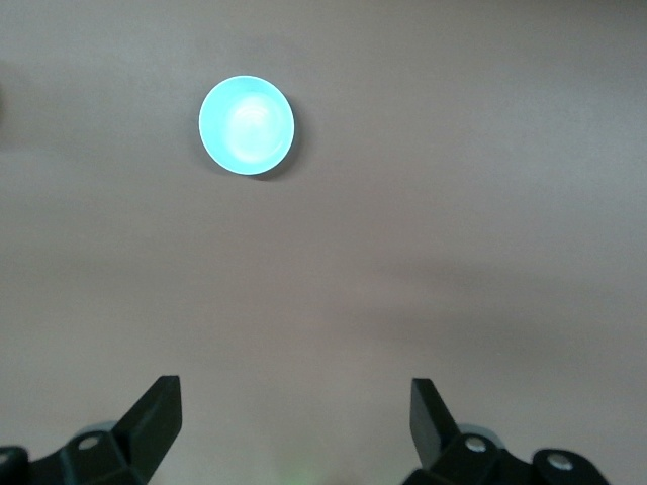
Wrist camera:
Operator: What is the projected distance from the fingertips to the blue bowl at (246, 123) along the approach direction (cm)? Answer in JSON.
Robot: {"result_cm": 38.8}
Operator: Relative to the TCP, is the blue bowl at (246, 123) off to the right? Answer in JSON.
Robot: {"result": false}
